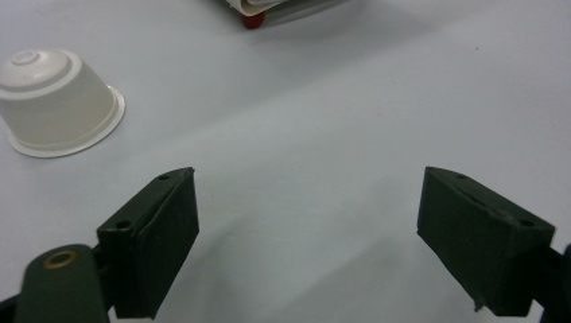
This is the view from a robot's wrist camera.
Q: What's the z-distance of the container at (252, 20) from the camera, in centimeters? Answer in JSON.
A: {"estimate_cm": 20.0}
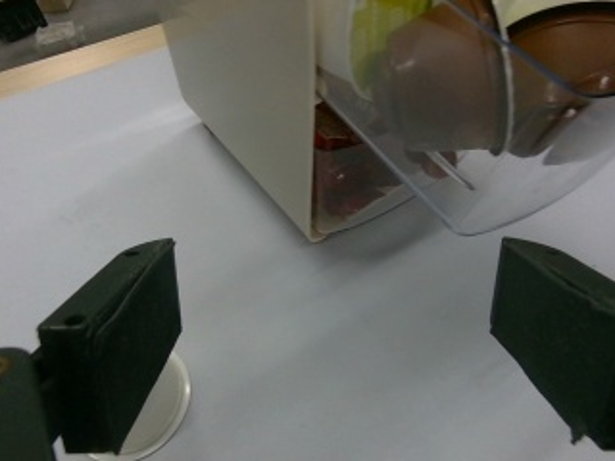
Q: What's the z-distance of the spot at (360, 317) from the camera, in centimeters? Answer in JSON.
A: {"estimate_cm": 21.4}
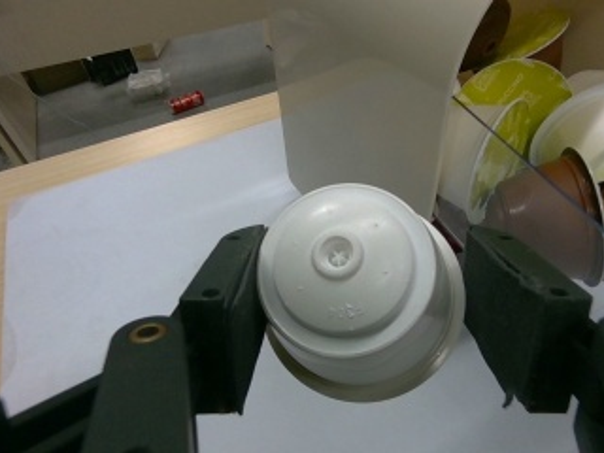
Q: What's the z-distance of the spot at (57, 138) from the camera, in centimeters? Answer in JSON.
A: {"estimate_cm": 174.3}
